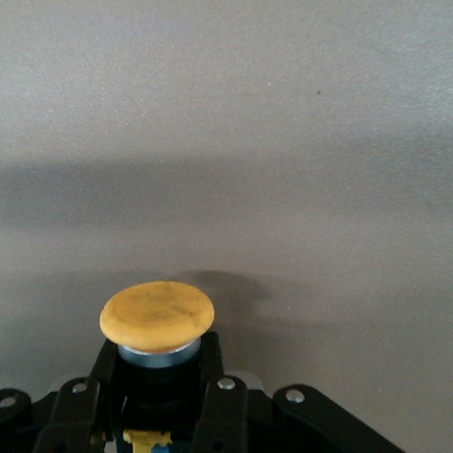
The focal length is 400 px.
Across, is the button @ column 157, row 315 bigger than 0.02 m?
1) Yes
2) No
1
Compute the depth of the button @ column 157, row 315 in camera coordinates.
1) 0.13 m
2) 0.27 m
1
